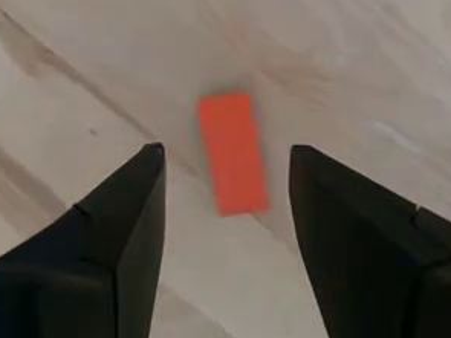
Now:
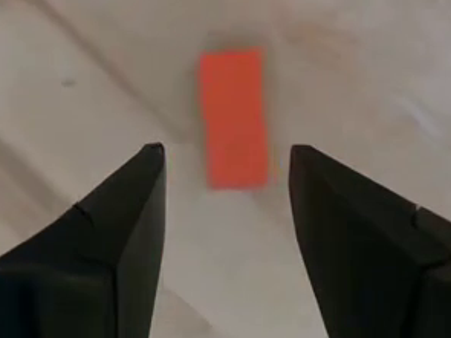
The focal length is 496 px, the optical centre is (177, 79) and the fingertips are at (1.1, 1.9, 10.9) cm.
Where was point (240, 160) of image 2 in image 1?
[243, 187]
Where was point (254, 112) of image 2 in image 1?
[249, 145]
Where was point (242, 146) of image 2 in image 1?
[241, 175]
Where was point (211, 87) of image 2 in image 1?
[211, 127]
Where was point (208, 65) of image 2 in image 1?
[206, 106]
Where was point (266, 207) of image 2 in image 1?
[270, 228]
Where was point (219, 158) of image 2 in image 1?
[224, 186]
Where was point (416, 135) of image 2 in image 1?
[395, 155]
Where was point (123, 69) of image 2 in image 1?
[137, 117]
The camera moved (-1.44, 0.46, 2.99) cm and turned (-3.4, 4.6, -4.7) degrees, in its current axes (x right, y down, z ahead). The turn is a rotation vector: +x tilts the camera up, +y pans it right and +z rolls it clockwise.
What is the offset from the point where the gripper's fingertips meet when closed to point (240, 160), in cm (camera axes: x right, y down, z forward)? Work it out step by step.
Match in image 1: (243, 187)
Lens distortion: small
Corrected for the turn = (243, 187) rotated by (3.4, -4.6, 4.7) degrees = (195, 159)
Shift in x = 195 − 240 = -45 px
Pixels from centre = 195 − 177 = 18 px
Depth = (focal length × move right − pixels from centre × move ahead) / shift = (496 × (-1.44) − 18 × 2.99) / (-45) = (-714.24 − 53.82) / (-45) = -768.06 / (-45) = 17.1 cm
Right of the camera = (x − centre x) × depth / focal length = (240 − 177) × 17.1 / 496 = 2.2 cm
Down from the camera = (y − centre y) × depth / focal length = (160 − 79) × 17.1 / 496 = 2.8 cm
Offset = (right, down, depth) − fingertips = (2.2, 2.8, 17.1) − (1.1, 1.9, 10.9) = (1.1, 0.9, 6.2) cm
Is that point where the fingertips would close? no
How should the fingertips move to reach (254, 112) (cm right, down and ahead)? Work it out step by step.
Match in image 1: (249, 145)
Lens distortion: small
Corrected for the turn = (249, 145) rotated by (3.4, -4.6, 4.7) degrees = (204, 119)
Shift in x = 204 − 254 = -50 px
Pixels from centre = 204 − 177 = 27 px
Depth = (focal length × move right − pixels from centre × move ahead) / shift = (496 × (-1.44) − 27 × 2.99) / (-50) = (-714.24 − 80.73) / (-50) = -794.97 / (-50) = 15.9 cm
Right of the camera = (x − centre x) × depth / focal length = (254 − 177) × 15.9 / 496 = 2.5 cm
Down from the camera = (y − centre y) × depth / focal length = (112 − 79) × 15.9 / 496 = 1.1 cm
Offset = (right, down, depth) − fingertips = (2.5, 1.1, 15.9) − (1.1, 1.9, 10.9) = (1.4, -0.8, 5.0) cm
Is that point where the fingertips would close? no
